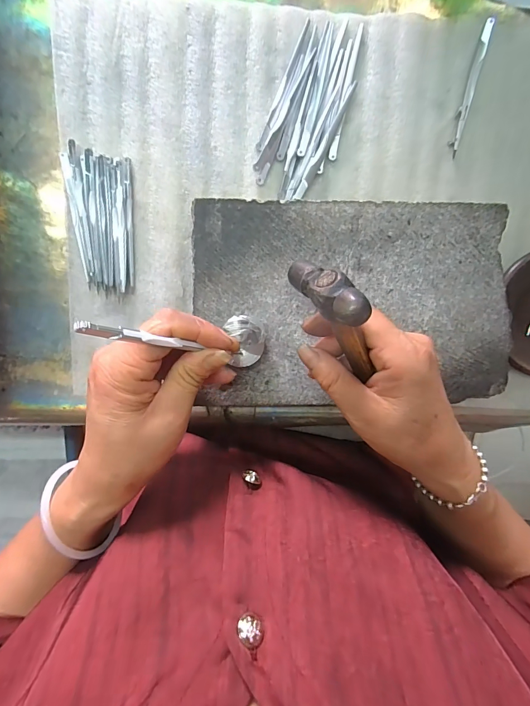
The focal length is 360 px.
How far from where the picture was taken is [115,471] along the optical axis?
0.198 m

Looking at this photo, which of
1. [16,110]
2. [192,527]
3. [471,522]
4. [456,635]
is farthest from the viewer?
[16,110]

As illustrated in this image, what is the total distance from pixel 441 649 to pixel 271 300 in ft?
0.720

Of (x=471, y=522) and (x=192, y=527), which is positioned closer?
(x=192, y=527)

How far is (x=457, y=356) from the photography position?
280mm

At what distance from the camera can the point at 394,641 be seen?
176 millimetres

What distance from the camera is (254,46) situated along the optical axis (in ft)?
0.947

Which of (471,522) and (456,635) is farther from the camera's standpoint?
(471,522)

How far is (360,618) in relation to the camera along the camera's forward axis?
0.184 meters

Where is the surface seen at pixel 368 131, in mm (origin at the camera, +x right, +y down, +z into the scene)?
(87, -186, 302)

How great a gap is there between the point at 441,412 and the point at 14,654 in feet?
0.891

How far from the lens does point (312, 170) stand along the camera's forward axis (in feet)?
0.986

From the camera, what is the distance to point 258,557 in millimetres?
208

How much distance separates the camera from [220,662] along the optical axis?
0.581 feet

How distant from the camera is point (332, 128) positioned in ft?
0.972

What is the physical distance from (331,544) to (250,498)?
5.7cm

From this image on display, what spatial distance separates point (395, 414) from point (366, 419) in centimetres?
1.7

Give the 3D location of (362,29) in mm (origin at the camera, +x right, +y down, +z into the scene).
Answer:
(78, -261, 291)

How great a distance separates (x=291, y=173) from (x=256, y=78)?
0.079m

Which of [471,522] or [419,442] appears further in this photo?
[471,522]

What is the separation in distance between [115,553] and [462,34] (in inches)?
18.22

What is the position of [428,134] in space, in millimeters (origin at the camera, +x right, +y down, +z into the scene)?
(139, -186, 306)

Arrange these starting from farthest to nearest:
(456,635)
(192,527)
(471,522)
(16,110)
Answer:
1. (16,110)
2. (471,522)
3. (192,527)
4. (456,635)
